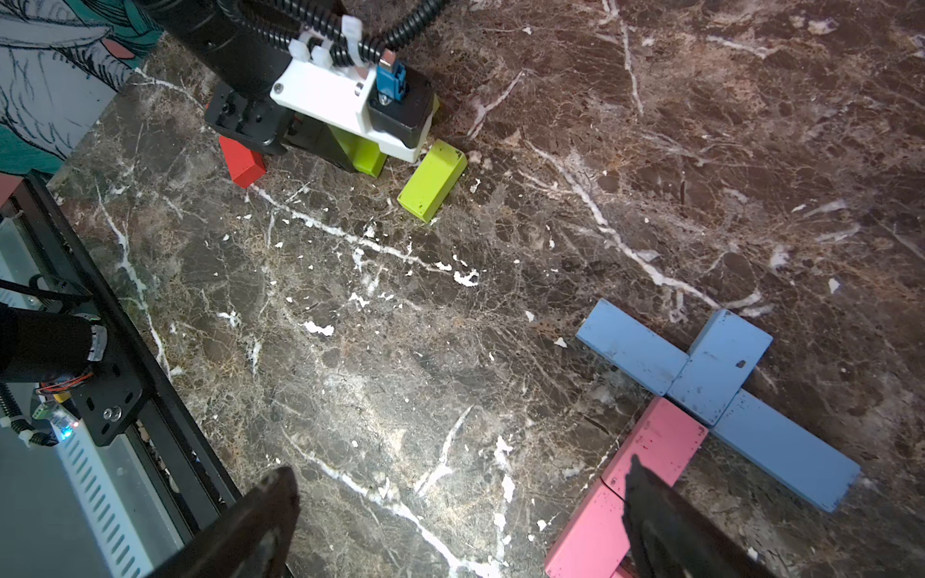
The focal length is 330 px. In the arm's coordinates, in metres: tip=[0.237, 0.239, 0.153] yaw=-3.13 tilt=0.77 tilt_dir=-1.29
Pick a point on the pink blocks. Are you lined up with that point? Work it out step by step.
Pink blocks: pixel (655, 440)
Spot straight below the gripper: (508, 431)
Gap right in the image: about 0.088 m
Gap up in the image: about 0.000 m
Image right, in the arm's axes = (cos(yaw), sin(yaw)) = (cos(-3.13), sin(-3.13)) = (-1.000, -0.012)
Image up, in the arm's axes = (-sin(yaw), cos(yaw)) = (0.012, -1.000)
Move = gap right * image right + gap up * image up = 0.088 * (-1.000, -0.012) + 0.000 * (0.012, -1.000) = (-0.088, -0.001) m
Goal = tip + move = (0.237, 0.239) + (-0.088, -0.001) = (0.149, 0.238) m
Length of the move = sqrt((-0.088)^2 + (-0.001)^2) = 0.088 m
Lined up (within 0.02 m)? 0.088 >= 0.02, so no
